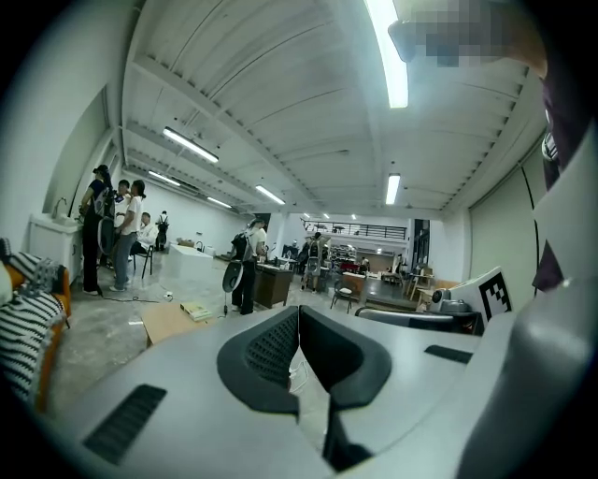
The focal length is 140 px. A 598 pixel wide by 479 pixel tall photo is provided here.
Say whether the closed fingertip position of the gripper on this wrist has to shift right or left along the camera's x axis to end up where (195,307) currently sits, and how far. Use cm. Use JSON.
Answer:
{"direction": "left", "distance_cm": 84.1}

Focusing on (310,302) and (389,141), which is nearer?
(389,141)

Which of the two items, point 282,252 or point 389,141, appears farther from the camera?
point 282,252

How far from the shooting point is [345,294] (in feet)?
10.30

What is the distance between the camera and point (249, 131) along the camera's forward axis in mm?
2042

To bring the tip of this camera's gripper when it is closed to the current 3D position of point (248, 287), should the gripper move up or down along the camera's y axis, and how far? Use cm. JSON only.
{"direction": "down", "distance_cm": 65.2}

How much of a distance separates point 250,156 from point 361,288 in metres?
4.31

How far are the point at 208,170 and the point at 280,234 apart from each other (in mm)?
2998

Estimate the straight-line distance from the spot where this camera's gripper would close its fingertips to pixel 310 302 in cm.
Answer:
340.9

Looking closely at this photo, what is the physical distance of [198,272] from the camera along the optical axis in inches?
118.55

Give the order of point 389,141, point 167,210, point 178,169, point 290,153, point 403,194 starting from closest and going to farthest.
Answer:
point 389,141 < point 290,153 < point 403,194 < point 178,169 < point 167,210

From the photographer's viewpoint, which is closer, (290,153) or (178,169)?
(290,153)

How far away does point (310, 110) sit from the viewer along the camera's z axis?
1531mm

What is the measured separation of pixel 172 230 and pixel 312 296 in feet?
19.31

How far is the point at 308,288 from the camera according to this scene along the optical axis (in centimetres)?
433.1

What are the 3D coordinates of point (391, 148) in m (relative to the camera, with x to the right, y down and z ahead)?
(1.526, -1.468, 1.796)

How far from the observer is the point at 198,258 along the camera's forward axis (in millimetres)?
3018

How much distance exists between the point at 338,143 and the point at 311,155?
24.45 inches

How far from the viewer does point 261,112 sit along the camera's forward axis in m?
1.64

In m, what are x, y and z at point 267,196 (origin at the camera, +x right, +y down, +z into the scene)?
(-1.116, -1.593, 5.139)

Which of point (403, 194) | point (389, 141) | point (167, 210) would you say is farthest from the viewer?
point (167, 210)

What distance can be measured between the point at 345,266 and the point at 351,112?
4429 millimetres

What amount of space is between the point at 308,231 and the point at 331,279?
6.184 feet

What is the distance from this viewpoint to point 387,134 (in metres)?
1.57

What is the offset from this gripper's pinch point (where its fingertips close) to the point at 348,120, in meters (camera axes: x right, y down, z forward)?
(0.707, -1.704, 1.442)

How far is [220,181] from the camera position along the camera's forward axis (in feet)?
14.38

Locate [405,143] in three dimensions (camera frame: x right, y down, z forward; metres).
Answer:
(1.655, -1.471, 1.611)
